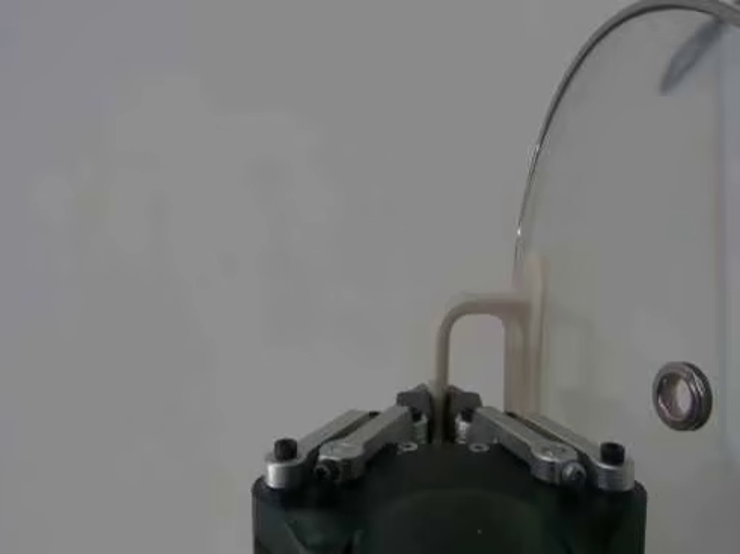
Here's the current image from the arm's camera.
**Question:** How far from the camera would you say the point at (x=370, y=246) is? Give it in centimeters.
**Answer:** 51.2 cm.

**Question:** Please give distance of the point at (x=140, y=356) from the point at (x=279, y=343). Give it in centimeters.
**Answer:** 15.1 cm.

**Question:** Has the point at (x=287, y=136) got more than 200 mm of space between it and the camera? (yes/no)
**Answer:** Yes.

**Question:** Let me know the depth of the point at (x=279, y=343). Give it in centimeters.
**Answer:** 52.7 cm.

